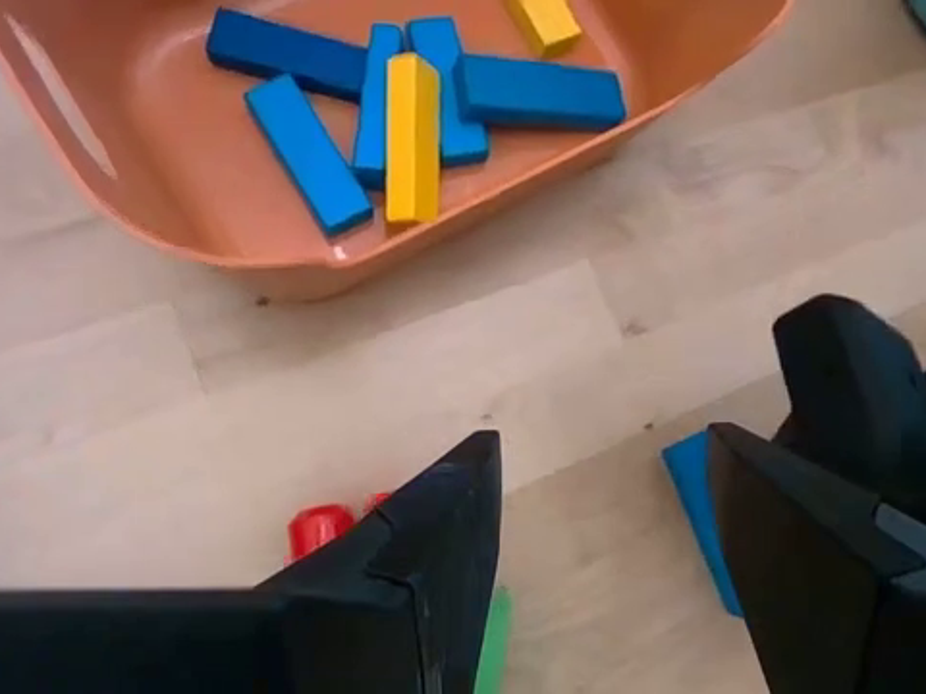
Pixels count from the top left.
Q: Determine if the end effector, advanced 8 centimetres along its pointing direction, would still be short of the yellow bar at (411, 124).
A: yes
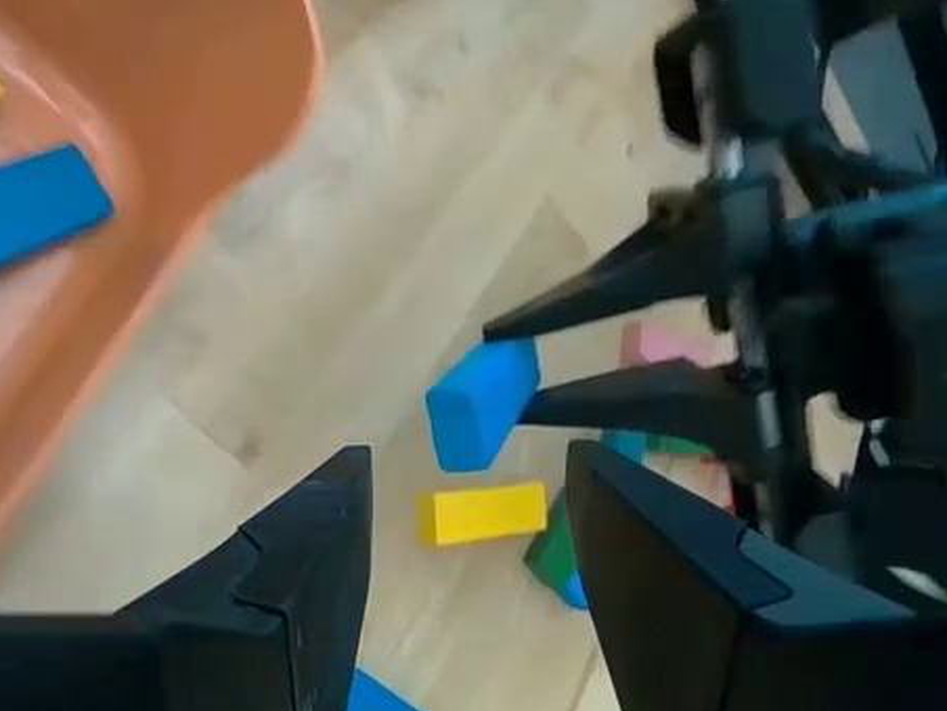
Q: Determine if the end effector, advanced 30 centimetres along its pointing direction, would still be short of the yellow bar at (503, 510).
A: no
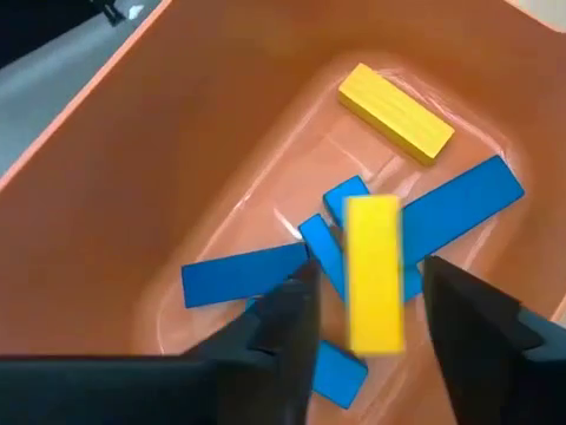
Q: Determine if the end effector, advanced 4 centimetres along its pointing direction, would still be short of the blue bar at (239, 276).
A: yes
